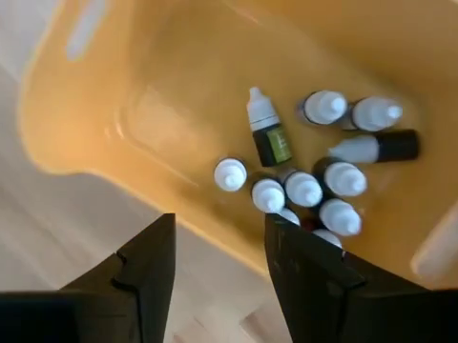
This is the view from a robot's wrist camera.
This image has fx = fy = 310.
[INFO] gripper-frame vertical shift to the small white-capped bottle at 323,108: 31 mm up
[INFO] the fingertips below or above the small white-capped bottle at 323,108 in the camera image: below
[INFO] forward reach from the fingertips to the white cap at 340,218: 51 mm
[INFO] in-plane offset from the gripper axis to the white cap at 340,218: 68 mm to the right, then 26 mm down
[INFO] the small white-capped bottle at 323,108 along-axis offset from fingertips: 63 mm
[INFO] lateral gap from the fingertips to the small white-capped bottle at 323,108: 56 mm to the right
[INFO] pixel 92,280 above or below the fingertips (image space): below
